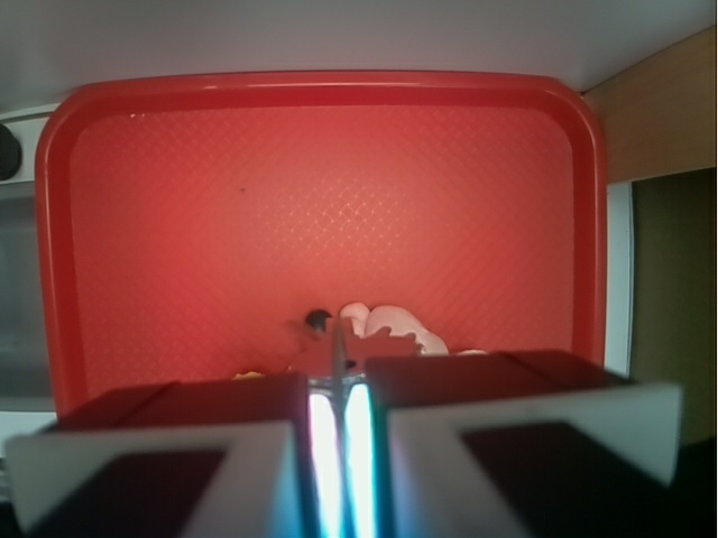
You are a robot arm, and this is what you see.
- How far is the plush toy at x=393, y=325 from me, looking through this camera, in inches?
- 9.5 in
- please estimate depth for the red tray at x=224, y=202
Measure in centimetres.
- 26.0 cm
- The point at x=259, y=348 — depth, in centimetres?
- 26.9 cm
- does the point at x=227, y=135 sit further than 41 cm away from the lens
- no
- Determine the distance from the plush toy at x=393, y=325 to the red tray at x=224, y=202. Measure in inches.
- 5.7 in
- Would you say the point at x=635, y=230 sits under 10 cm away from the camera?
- no
